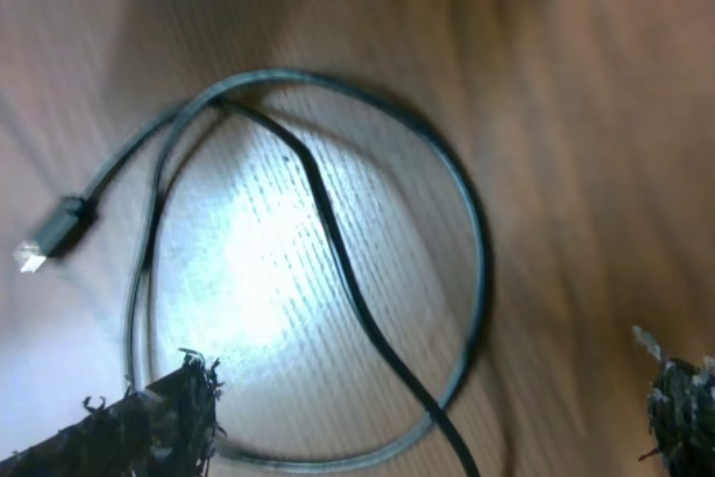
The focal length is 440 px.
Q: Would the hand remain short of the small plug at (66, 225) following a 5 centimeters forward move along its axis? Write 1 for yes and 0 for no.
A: 1
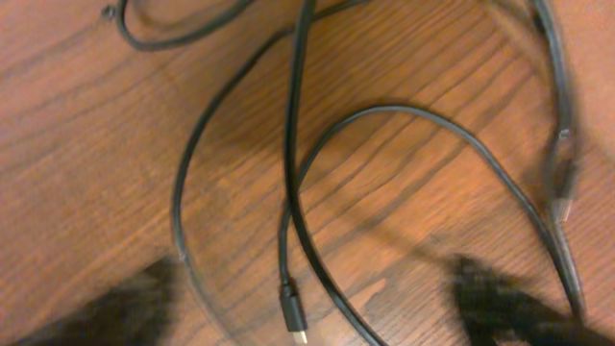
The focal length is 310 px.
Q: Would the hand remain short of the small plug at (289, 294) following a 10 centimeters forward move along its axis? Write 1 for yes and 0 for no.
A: 0
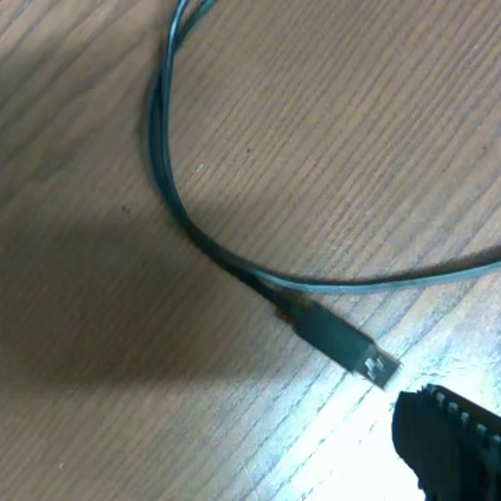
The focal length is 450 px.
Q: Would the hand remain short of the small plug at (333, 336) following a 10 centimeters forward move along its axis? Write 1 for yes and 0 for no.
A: 0
